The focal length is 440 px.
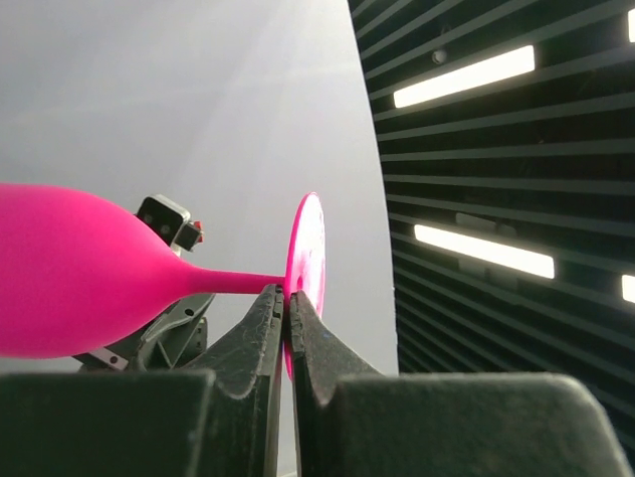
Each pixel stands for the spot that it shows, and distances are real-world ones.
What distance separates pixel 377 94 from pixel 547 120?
1.414 m

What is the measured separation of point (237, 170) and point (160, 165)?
5.03 inches

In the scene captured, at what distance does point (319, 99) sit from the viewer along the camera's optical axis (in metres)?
0.752

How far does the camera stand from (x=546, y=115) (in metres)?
1.932

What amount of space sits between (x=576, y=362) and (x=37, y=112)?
2323 millimetres

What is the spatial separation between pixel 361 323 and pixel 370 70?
2.689 m

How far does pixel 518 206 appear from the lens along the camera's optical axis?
223.9 centimetres

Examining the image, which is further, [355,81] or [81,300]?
[355,81]

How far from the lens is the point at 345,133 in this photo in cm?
77.0

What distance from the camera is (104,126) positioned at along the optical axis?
67.6cm

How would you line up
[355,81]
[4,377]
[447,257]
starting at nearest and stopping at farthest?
[4,377], [355,81], [447,257]

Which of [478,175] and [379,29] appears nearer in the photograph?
[478,175]

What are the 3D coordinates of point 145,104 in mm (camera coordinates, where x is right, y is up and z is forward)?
(-278, 216, 686)

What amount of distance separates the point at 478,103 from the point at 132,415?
2559 millimetres

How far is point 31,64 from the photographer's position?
0.639 m

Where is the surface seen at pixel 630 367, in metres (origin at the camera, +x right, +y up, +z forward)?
(1.283, -0.531, 1.836)

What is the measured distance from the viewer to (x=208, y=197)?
0.733 m

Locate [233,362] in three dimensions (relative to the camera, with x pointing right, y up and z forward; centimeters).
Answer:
(-1.6, -2.3, 8.1)

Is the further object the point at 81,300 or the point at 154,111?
the point at 154,111

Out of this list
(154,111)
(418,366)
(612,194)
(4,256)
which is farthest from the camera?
(418,366)

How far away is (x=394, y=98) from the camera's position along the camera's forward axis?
9.684 ft

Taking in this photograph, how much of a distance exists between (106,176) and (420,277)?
8.914 feet

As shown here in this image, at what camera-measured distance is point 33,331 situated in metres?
0.160
